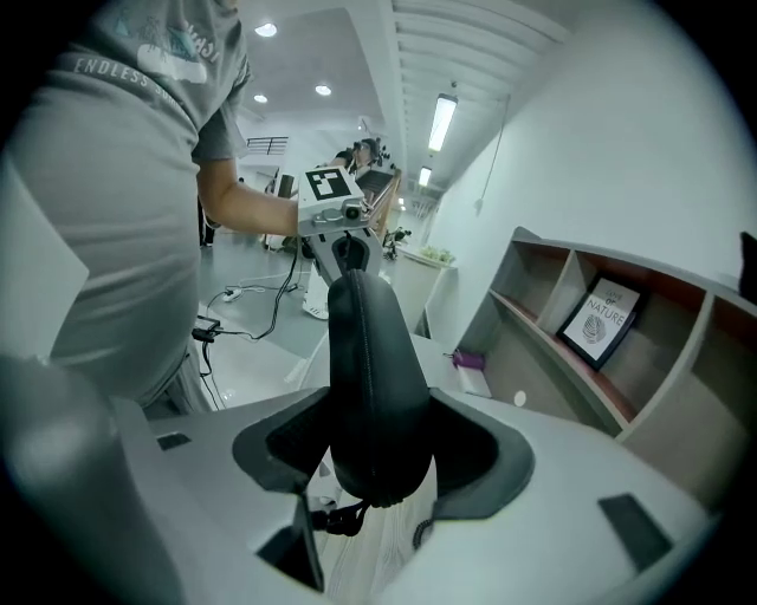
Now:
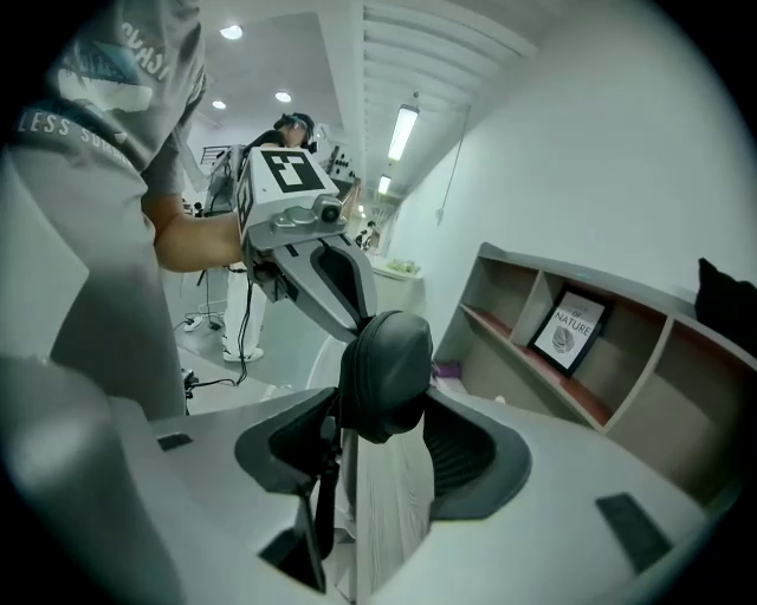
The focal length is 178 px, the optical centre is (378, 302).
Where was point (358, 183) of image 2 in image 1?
[399, 175]
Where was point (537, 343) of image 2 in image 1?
[567, 332]
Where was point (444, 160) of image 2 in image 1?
[484, 150]
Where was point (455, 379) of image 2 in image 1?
[477, 370]
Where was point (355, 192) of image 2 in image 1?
[395, 184]
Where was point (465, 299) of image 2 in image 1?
[495, 285]
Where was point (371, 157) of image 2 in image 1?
[412, 149]
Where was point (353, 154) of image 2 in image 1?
[393, 146]
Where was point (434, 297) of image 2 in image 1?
[466, 286]
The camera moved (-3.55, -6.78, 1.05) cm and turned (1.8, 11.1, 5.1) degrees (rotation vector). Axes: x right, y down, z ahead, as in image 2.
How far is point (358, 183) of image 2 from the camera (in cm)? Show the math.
Match in image 1: (399, 175)
Lens distortion: too large to triangulate
Depth ≈ 383.4 cm
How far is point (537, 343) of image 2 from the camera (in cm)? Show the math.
Match in image 1: (567, 332)
Lens distortion: too large to triangulate
Depth ≈ 38.9 cm
